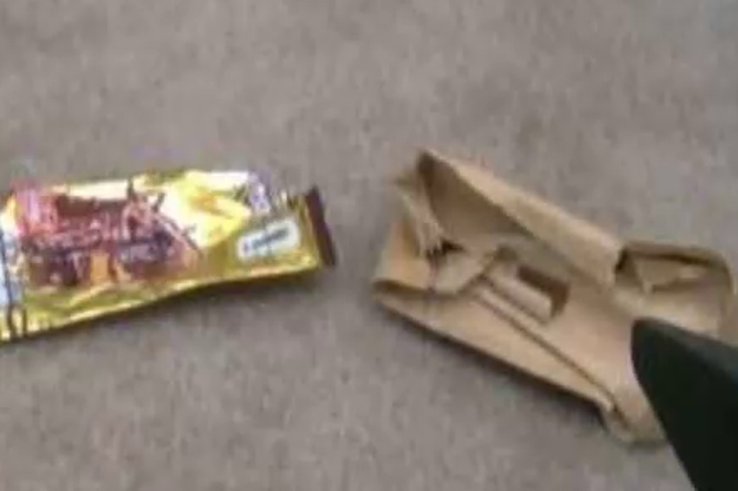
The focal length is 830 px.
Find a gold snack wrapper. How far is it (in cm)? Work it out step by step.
Position in the image: (42, 257)
Endpoints: (93, 182), (124, 312)
Size in pixels = √((124 − 93)² + (312 − 182)²) = 134 px
Actual size ≈ 6.4 cm
Depth = focal length × actual size ÷ size in pixels = 830 × 6.4 ÷ 134 = 39.6 cm
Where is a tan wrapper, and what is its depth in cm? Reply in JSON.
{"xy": [488, 265], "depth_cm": 36.0}
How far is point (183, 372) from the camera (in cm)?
36.7
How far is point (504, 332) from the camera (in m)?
0.36
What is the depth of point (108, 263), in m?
0.39
